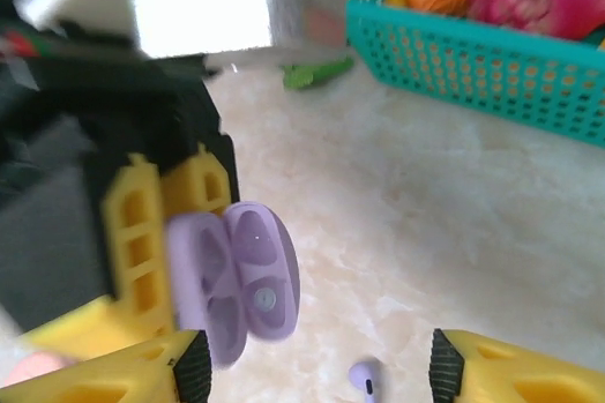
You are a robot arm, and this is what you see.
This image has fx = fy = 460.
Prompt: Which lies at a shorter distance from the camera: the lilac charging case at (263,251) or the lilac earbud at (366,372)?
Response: Should be the lilac charging case.

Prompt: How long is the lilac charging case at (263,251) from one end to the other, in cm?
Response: It's 4.6 centimetres long.

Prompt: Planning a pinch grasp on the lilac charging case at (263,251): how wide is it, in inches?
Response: I'd put it at 0.8 inches.

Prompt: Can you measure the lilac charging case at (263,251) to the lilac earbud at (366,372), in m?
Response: roughly 0.145 metres

